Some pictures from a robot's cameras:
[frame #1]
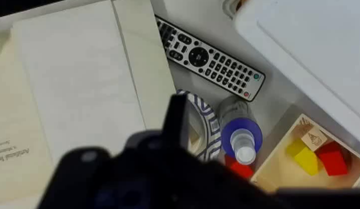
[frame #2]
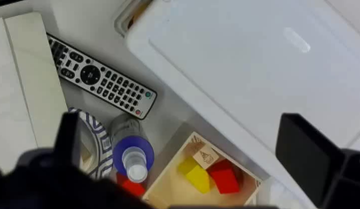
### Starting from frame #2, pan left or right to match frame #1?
Left.

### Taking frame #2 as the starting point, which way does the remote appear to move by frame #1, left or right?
Right.

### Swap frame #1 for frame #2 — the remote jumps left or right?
Left.

